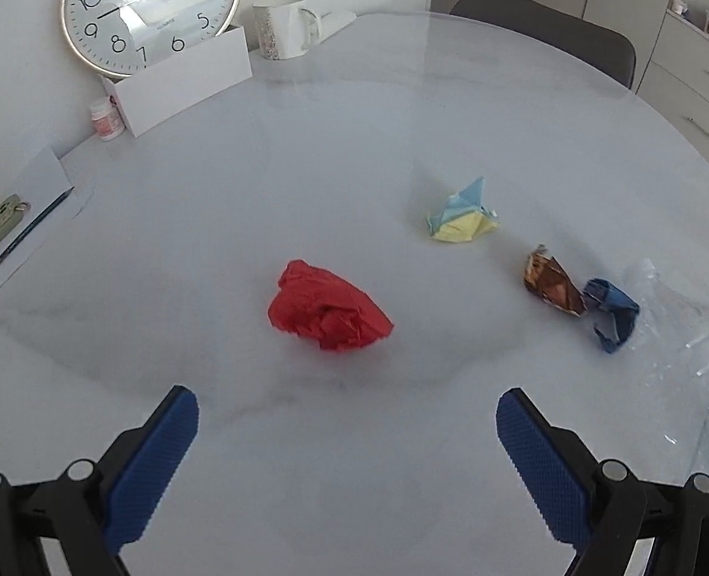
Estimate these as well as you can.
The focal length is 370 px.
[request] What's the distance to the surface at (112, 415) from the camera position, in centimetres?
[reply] About 21.2 centimetres
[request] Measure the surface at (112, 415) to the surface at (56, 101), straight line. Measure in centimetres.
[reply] About 45.0 centimetres
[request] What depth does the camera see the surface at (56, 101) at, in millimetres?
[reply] About 342 millimetres
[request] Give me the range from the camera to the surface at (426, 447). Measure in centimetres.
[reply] About 20.8 centimetres
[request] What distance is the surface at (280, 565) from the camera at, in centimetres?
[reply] About 16.8 centimetres
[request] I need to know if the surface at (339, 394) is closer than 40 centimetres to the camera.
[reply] Yes
